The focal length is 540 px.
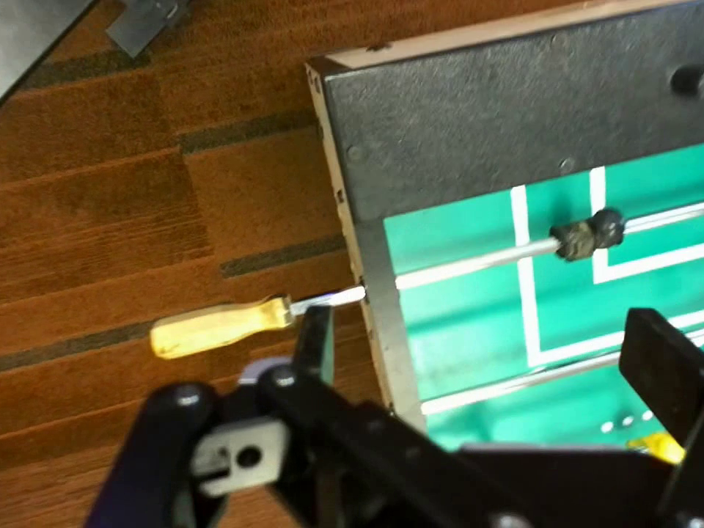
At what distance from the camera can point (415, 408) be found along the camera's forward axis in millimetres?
521

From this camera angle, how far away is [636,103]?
43.3 cm

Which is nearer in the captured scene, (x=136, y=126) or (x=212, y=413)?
(x=212, y=413)

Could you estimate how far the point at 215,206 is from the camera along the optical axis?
4.289 feet

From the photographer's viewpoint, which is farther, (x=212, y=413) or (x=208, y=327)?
(x=208, y=327)

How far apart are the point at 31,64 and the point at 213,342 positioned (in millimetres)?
249

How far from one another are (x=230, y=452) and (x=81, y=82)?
4.156ft

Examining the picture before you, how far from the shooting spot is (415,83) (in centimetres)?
39.8

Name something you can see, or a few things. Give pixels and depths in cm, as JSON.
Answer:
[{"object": "foosball counter", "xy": [450, 138], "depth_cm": 41.8}]

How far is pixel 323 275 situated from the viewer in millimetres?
1408

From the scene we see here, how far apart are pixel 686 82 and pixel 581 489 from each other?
45.3 cm

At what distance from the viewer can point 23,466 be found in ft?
4.962

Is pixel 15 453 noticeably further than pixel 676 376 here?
Yes

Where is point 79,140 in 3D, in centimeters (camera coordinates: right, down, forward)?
(-60.0, -27.3, 121.6)

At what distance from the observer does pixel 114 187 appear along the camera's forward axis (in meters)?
1.263

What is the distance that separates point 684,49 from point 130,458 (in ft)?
1.619

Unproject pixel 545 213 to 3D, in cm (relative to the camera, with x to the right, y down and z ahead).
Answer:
(21.3, -5.6, 58.1)

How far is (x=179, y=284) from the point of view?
4.495 feet
